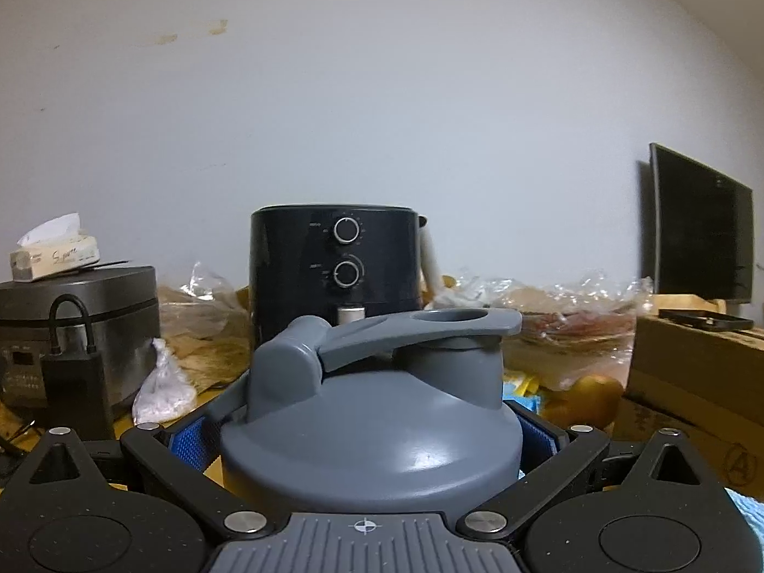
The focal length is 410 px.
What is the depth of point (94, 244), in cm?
49.1
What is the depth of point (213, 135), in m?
0.874
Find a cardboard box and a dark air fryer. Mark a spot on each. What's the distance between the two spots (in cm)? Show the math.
Cardboard box: at (648, 421), depth ~ 33.1 cm
Dark air fryer: at (335, 263), depth ~ 52.4 cm
Gap in the image plane ~ 37.2 cm
Depth gap = 52.4 - 33.1 = 19.3 cm
Straight-line distance = sqrt(gap in the image plane**2 + depth gap**2) = sqrt(37.2**2 + 19.3**2) = 41.9 cm
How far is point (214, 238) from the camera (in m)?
0.915
